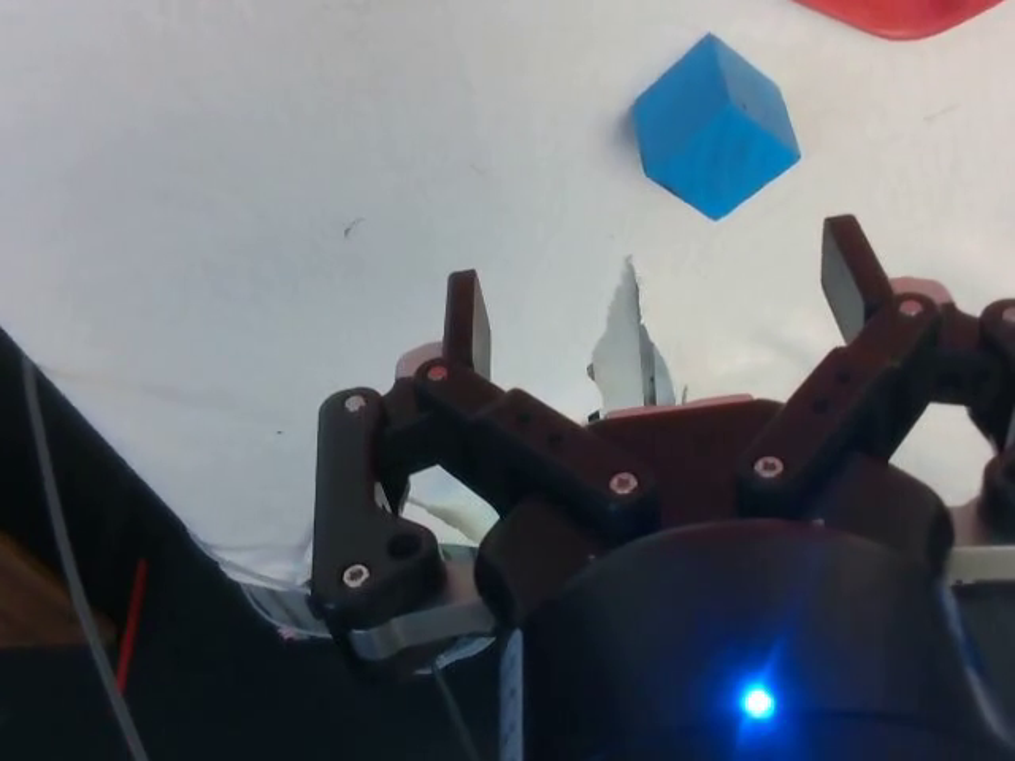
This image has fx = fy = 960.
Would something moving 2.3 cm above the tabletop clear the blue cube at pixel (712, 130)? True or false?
false
